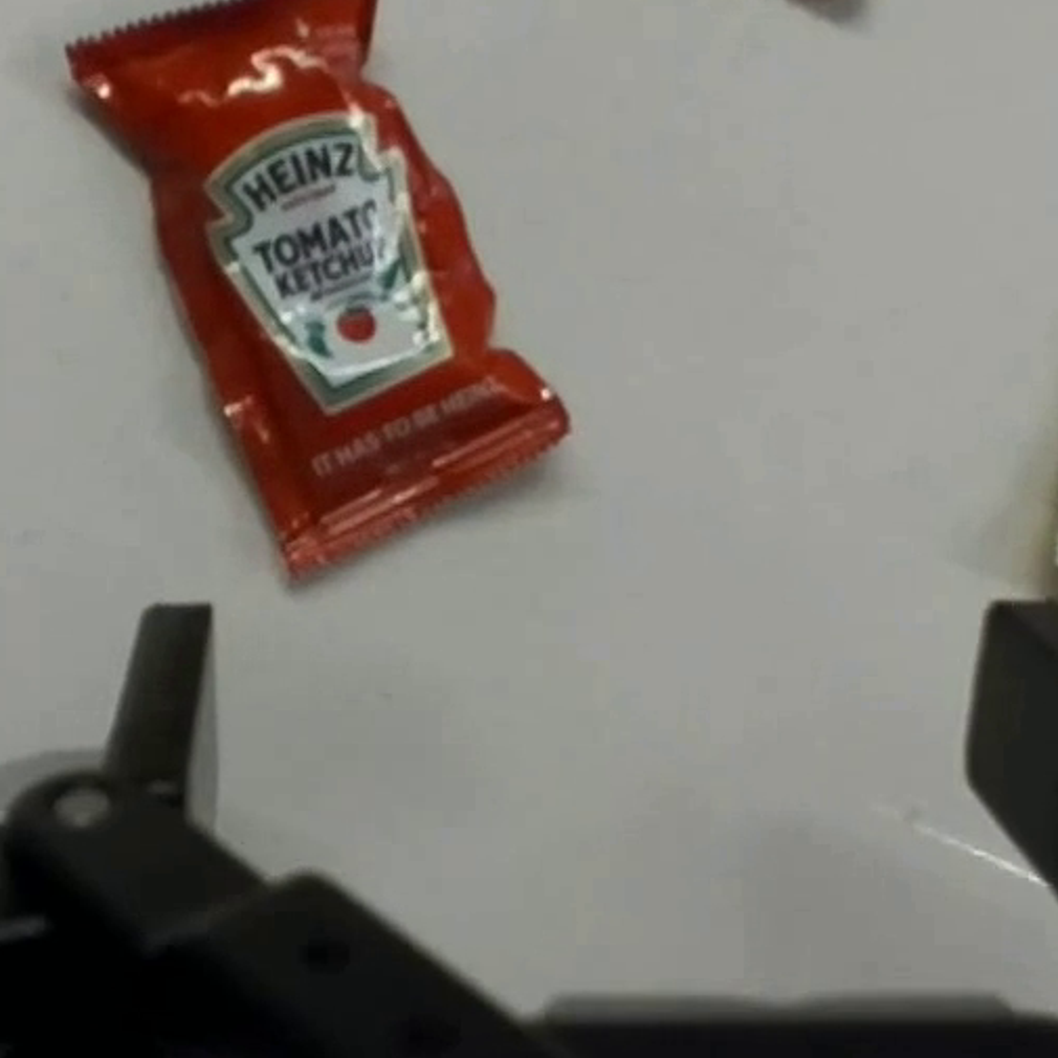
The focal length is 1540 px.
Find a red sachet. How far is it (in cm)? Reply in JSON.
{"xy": [386, 413], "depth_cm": 18.7}
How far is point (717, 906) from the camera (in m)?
0.20
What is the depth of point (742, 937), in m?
0.20
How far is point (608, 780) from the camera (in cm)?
19.8
